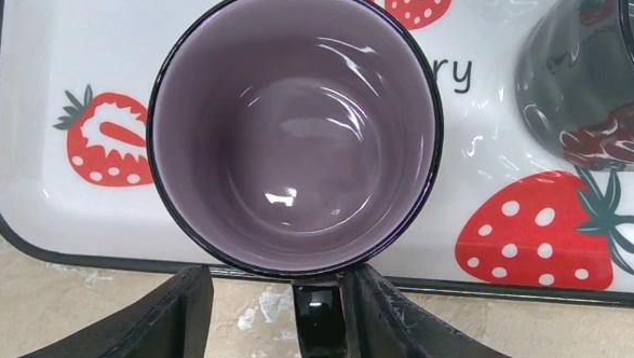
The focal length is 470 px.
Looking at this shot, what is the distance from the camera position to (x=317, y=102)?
0.619 feet

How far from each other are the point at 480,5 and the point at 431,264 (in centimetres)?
12.7

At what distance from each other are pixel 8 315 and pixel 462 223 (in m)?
0.23

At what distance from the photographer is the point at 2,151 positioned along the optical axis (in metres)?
0.22

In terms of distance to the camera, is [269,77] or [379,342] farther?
[269,77]

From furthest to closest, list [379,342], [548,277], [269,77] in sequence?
[548,277], [269,77], [379,342]

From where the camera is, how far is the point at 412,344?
0.265 feet

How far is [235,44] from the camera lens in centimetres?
15.6

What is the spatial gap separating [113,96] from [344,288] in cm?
15.6

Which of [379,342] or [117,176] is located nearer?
[379,342]

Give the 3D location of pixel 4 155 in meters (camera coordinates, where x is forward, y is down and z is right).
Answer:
(0.217, -0.011, -0.150)

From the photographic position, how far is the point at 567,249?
0.717 ft

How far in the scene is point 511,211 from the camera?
0.725ft

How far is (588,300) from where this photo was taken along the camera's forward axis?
0.20 metres

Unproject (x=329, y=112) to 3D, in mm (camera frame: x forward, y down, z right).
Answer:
(191, -27, 5)

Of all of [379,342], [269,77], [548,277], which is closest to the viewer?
[379,342]

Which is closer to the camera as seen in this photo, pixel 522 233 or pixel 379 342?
pixel 379 342

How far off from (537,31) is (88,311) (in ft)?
0.81

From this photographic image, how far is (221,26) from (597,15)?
4.61 inches

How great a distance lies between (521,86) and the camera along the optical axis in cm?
21.6

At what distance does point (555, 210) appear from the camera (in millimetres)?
221

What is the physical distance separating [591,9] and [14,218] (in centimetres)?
25.0

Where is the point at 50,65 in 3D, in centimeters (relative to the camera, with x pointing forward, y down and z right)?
(22.9, -5.7, -13.4)
